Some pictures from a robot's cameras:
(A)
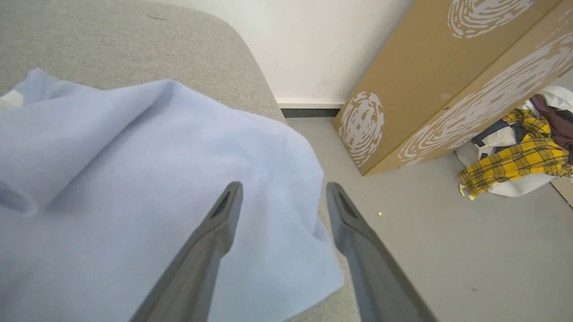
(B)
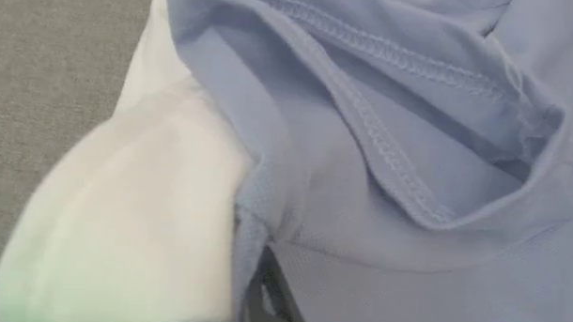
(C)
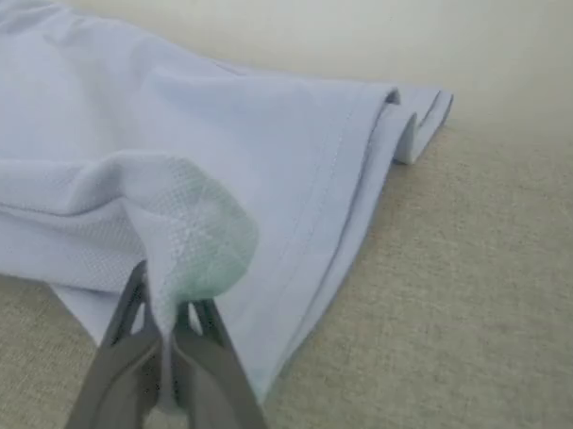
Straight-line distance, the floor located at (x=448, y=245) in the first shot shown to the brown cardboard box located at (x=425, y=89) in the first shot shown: 19 in.
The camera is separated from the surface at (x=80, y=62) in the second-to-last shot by 8 in.
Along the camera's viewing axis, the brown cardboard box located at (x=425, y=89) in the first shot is 21 in out.
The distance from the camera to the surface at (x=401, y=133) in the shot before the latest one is 9 in.
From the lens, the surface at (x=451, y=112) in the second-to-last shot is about 9 in away.
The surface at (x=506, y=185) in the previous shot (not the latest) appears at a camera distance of 10 in.
